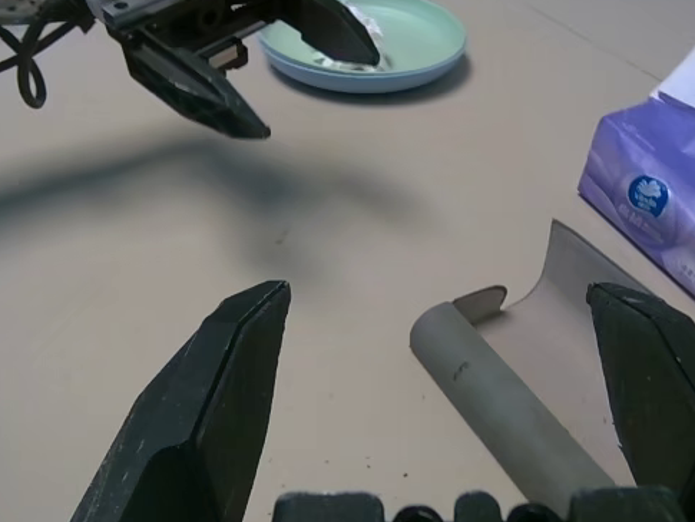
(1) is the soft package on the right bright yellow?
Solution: No, it's purple.
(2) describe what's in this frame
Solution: Black gripper fingers over a beige tabletop with a partly rolled gray sheet, a purple package, and another gripper near a pale green dish with something clear and shiny in it.
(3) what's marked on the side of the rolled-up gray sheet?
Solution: a small dark squiggle
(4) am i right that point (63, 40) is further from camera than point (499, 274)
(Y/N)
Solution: Y.
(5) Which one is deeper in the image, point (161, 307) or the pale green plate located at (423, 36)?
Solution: pale green plate located at (423, 36)
